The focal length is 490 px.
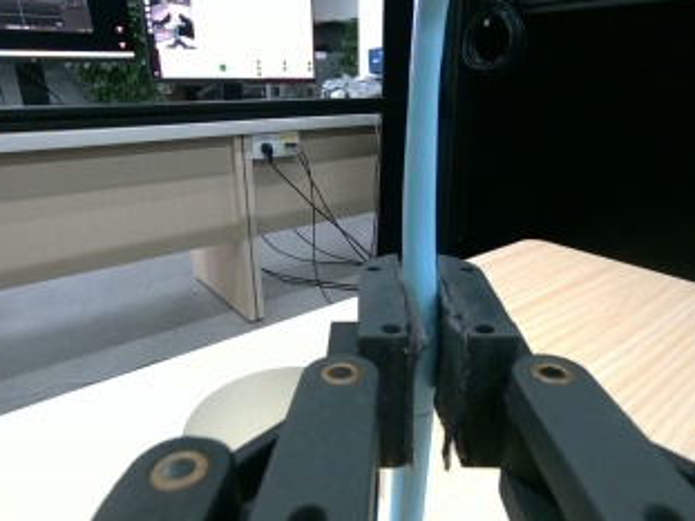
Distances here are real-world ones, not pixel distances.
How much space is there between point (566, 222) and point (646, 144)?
269 mm

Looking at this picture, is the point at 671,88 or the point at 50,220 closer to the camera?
the point at 671,88

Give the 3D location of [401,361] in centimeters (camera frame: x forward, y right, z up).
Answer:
(7.8, 0.9, -1.6)

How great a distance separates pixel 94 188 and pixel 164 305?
0.704 metres

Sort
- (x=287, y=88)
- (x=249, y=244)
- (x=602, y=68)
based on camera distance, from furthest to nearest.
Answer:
(x=287, y=88), (x=249, y=244), (x=602, y=68)

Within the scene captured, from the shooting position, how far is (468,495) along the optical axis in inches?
10.27

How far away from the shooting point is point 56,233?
1.335 m

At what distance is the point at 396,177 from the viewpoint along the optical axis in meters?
1.448

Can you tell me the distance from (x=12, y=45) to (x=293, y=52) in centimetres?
86.6

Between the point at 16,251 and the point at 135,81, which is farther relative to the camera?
the point at 135,81

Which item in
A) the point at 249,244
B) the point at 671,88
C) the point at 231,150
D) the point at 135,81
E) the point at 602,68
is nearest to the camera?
the point at 671,88

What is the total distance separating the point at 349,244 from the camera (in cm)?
199.4

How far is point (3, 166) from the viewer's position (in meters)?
1.219

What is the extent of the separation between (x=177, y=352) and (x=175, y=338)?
0.319 feet

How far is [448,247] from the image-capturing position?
1481mm

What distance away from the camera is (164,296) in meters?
2.017

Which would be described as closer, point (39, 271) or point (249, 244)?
point (39, 271)

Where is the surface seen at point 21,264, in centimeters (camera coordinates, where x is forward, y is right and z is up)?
(131.3, -84.9, -1.2)

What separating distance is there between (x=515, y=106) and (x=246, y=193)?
2.792 ft

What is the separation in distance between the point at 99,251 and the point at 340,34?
10.163 ft

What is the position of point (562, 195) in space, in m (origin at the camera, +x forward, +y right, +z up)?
(1.220, 0.555, 0.167)

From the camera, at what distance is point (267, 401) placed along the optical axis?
0.211 meters

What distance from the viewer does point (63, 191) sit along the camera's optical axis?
1307 millimetres
